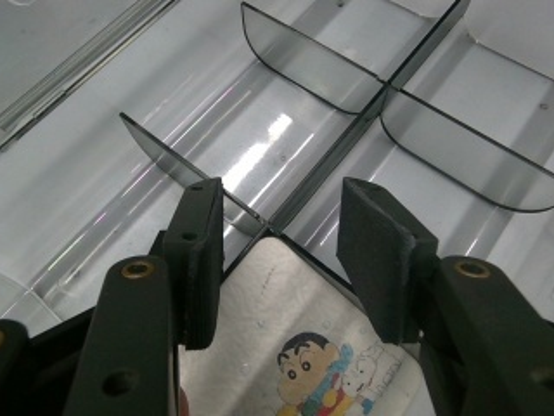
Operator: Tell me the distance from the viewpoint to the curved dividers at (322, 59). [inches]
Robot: about 5.0 inches
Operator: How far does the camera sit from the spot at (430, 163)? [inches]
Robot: about 5.3 inches
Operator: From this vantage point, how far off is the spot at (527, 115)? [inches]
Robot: about 5.6 inches
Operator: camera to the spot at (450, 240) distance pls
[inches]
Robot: about 4.9 inches
